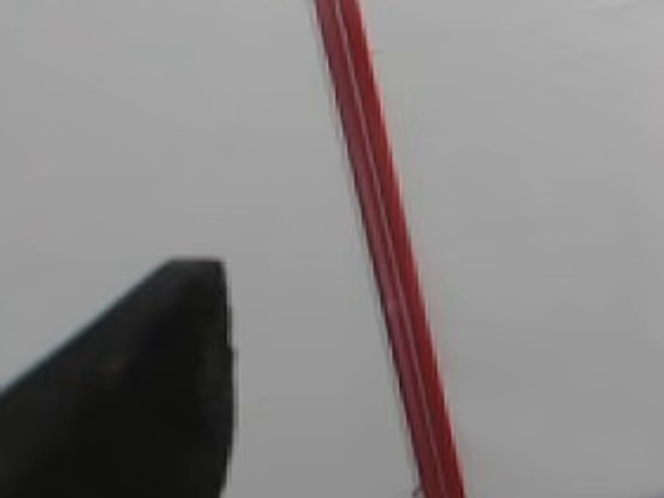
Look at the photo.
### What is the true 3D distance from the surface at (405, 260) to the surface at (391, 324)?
Approximately 0.017 metres

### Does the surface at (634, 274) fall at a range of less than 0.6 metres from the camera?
Yes

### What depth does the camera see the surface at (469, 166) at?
Approximately 0.287 metres

